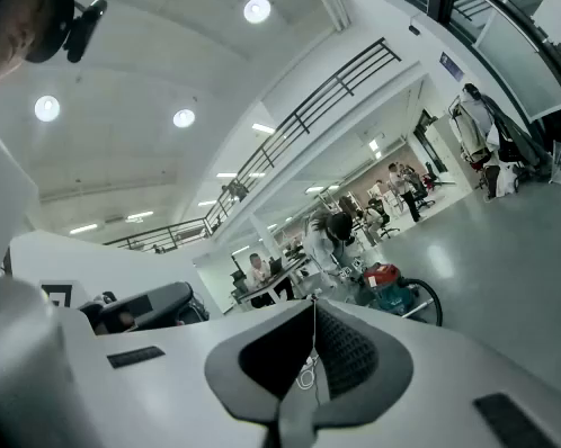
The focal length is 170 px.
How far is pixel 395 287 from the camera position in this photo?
1097 millimetres

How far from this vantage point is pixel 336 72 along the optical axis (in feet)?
9.167

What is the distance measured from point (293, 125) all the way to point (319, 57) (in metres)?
1.829

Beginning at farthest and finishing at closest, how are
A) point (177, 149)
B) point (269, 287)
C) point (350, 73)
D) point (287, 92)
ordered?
1. point (177, 149)
2. point (287, 92)
3. point (350, 73)
4. point (269, 287)

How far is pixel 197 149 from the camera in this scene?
5199 mm

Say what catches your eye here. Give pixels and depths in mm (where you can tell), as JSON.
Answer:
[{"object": "cleaner", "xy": [390, 280], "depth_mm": 1098}, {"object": "hose", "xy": [437, 302]}]

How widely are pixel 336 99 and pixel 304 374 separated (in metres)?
4.449

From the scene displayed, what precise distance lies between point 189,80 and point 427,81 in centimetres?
520.9

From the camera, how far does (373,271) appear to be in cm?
123.2

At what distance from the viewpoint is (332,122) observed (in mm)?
2945

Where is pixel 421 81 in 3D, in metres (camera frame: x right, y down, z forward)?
(2.657, -2.879, 1.998)

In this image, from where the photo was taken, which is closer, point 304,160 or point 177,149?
point 304,160

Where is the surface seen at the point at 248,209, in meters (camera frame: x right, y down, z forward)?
(-0.911, -0.391, 4.860)

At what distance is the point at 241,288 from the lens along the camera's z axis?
3.017 metres

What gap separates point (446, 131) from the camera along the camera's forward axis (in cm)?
204.4

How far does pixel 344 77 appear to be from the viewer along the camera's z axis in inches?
106.84

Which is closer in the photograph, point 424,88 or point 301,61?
point 424,88

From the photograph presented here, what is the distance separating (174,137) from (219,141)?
4.601 feet
